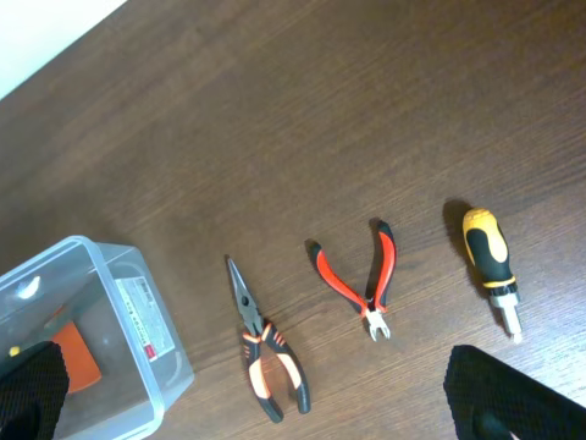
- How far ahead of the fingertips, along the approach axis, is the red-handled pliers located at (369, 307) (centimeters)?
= 23
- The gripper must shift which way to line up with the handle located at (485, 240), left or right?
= right
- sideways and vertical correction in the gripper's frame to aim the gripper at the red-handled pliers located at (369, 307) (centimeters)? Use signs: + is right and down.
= (+11, +16)
